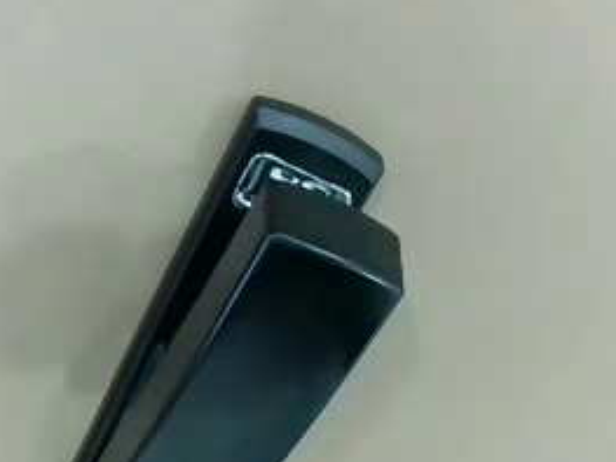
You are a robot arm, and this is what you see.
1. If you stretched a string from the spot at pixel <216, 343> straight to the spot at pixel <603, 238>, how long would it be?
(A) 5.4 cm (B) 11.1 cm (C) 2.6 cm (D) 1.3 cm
B
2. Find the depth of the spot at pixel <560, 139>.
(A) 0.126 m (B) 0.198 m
B
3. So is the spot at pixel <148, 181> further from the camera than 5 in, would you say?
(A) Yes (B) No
A
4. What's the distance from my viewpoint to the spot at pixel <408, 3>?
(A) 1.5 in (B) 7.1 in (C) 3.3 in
B
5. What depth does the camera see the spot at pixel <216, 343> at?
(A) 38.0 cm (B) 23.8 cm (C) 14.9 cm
C
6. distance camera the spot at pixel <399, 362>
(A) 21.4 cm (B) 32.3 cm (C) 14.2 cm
A
